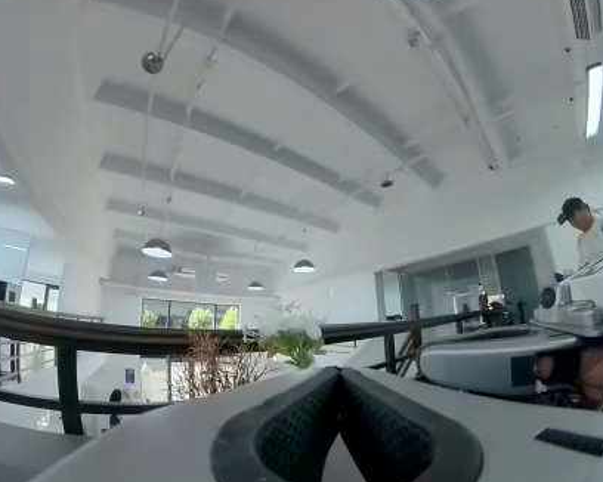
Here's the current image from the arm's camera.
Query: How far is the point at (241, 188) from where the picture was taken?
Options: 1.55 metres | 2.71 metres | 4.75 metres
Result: 4.75 metres
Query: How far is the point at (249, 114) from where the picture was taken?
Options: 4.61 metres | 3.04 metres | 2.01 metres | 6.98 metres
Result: 3.04 metres
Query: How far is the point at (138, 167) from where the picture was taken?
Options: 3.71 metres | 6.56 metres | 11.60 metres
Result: 3.71 metres
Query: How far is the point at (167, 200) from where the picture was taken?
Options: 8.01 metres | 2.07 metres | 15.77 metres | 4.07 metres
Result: 4.07 metres
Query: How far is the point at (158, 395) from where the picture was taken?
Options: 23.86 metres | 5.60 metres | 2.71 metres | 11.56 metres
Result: 5.60 metres
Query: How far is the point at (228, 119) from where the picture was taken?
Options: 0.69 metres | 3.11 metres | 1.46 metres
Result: 3.11 metres
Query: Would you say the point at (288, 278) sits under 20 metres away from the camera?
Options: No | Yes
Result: Yes
